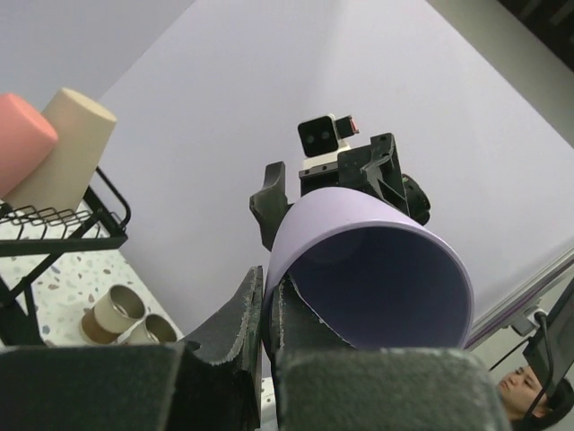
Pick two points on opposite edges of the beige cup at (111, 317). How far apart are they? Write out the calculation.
Physical span ~ 6.6 cm
Edge pixels: (97, 302), (124, 330)
Apparent span = sqrt((124 - 97)**2 + (330 - 302)**2) = 39 px
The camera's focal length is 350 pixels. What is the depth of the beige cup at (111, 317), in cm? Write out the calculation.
Depth = focal length * physical span / apparent span = 350 * 6.6 / 39 = 59.2 cm
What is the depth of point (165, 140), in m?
0.894
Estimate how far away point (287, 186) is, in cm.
82.6
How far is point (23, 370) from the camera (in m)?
0.032
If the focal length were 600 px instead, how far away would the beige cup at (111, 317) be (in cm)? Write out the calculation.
Depth = focal length * physical span / apparent span = 600 * 6.6 / 39 = 101.5 cm
